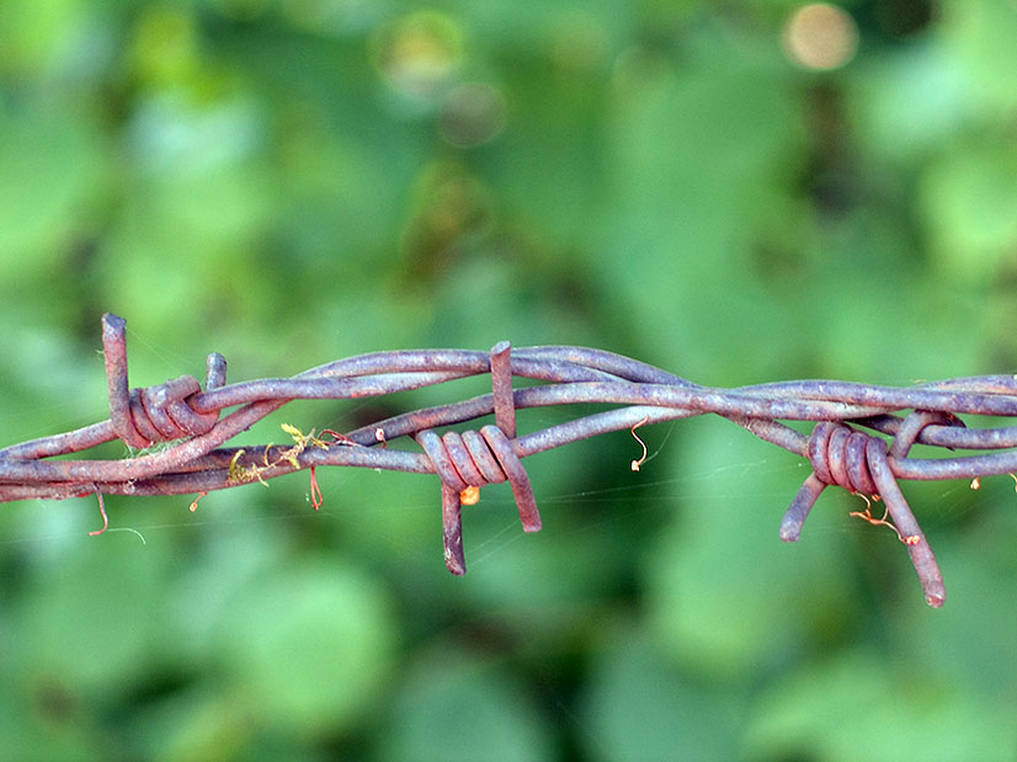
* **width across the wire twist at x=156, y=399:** 1.5 centimeters.
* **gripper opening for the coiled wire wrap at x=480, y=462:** 1.4 centimeters.
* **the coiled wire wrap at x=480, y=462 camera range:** 21.4 centimeters.
